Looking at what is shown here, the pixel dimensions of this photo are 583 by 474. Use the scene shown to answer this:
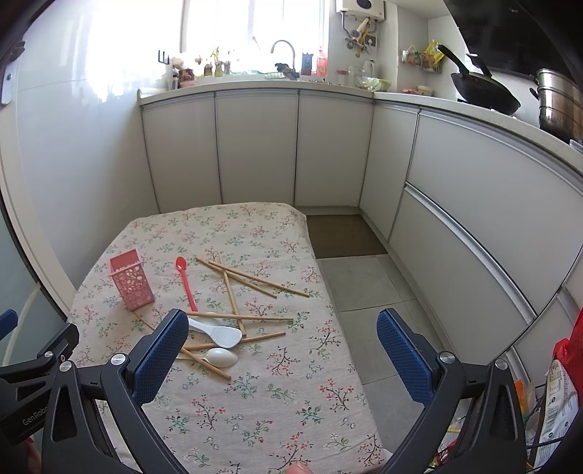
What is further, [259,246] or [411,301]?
[411,301]

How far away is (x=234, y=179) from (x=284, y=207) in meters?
0.520

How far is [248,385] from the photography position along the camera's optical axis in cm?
30.0

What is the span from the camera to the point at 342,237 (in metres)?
1.196

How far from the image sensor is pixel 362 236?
47.88 inches

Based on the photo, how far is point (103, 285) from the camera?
0.433 meters

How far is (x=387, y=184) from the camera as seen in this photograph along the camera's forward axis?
96.9 cm

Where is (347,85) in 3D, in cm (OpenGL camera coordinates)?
(44.5, 113.9, -123.3)

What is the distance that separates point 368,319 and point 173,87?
1.668 meters

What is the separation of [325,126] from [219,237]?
2.658 feet

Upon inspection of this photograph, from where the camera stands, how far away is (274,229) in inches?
25.47

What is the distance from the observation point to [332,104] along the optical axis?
37.02 inches

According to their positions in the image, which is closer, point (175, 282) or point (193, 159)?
point (175, 282)

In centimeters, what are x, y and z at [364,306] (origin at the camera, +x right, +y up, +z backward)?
(31.7, -23.8, -82.1)

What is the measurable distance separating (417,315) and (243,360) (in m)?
0.759

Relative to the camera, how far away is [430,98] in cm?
52.4

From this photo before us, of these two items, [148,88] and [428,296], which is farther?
[148,88]

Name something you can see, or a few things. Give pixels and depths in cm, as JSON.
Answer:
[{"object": "brown mat", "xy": [346, 235], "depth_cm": 121.2}, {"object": "tiled floor", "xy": [368, 284], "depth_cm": 91.8}, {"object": "white spoon", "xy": [221, 356], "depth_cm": 32.7}]
